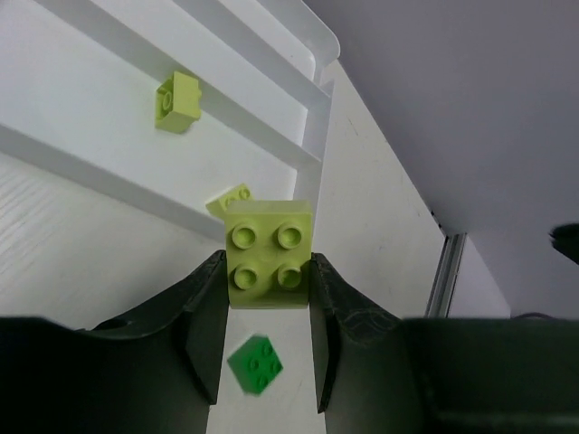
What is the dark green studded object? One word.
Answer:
Brick
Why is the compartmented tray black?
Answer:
It's white, not black
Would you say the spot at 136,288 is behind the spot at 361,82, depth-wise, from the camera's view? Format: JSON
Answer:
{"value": false}
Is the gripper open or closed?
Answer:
Closed on an object
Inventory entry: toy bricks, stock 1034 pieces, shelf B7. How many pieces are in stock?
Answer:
There are 1034 pieces in stock.
